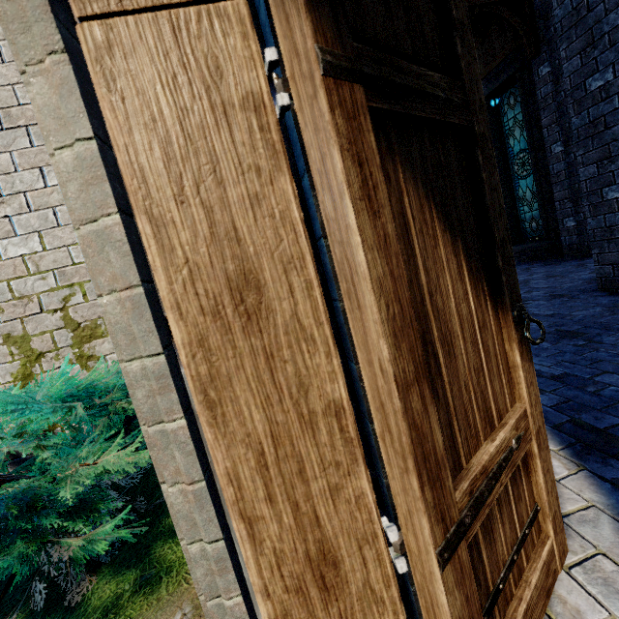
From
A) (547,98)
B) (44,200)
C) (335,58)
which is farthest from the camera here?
(547,98)

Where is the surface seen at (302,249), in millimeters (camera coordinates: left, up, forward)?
(17, 142, 729)

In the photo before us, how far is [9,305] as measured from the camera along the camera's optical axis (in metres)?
3.00

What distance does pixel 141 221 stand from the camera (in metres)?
0.67

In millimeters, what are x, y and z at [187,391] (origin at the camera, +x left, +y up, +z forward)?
(357, -239, 904)

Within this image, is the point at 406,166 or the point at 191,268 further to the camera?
the point at 406,166

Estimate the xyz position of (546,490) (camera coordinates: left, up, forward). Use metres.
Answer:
(-0.93, -0.71, 1.21)

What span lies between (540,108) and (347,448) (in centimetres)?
1108

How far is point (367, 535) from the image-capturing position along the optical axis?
808mm

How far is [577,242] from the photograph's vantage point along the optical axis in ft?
26.9

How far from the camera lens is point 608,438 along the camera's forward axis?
1.87 m

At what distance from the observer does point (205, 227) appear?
69 centimetres

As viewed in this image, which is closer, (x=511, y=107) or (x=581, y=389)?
(x=581, y=389)

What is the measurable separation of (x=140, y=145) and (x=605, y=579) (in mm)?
2102

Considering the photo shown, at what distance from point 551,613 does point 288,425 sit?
1.30m

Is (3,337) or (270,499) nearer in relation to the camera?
(270,499)

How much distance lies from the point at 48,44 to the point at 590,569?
7.98ft

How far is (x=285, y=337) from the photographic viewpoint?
74 cm

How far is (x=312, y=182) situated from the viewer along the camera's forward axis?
0.83 meters

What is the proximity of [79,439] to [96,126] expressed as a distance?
2.60 metres

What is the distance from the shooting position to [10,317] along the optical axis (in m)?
3.00

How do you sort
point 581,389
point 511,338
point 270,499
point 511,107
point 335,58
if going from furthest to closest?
1. point 511,107
2. point 581,389
3. point 511,338
4. point 270,499
5. point 335,58

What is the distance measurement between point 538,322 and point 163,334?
1294 mm
